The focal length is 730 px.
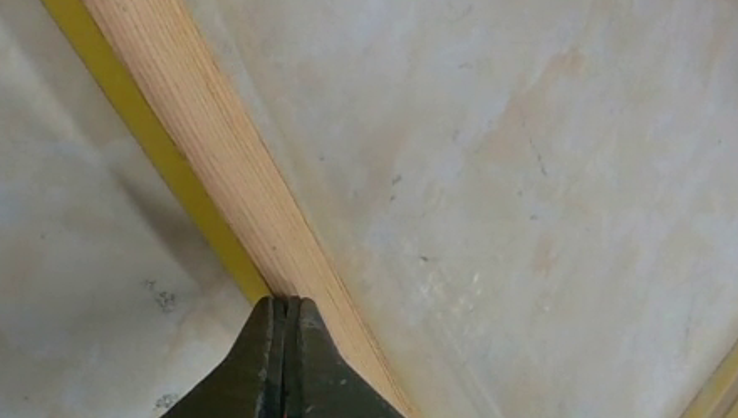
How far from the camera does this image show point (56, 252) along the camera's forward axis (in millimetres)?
132

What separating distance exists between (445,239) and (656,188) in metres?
0.106

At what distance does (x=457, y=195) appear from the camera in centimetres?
20.2

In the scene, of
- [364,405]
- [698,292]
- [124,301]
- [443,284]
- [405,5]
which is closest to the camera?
[364,405]

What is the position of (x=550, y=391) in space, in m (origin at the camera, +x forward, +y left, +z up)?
(0.259, -0.062, -0.064)

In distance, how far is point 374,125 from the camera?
177mm

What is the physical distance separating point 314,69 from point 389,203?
0.042m

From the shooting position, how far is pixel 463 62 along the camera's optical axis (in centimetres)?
19.2

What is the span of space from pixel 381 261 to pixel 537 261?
0.067 m

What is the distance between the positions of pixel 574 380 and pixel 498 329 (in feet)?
0.181

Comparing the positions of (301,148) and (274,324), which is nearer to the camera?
(274,324)

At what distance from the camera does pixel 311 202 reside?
17.0cm

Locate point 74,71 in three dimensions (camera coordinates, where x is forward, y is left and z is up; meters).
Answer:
(0.127, 0.054, 0.025)

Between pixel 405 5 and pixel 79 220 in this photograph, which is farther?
pixel 405 5

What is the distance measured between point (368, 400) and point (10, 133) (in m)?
0.079

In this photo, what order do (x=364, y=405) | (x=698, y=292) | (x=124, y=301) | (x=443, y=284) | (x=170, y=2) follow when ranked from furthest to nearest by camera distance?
(x=698, y=292) > (x=443, y=284) > (x=124, y=301) > (x=170, y=2) > (x=364, y=405)

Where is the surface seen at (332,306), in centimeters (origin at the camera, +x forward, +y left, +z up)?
(15.6, 0.8, -2.1)

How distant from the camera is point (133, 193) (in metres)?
0.140

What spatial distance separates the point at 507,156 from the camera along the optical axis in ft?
0.697

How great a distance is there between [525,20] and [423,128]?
0.045m

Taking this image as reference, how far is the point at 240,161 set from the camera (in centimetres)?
13.2

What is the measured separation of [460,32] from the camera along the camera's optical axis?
7.42 inches

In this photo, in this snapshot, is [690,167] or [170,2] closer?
[170,2]
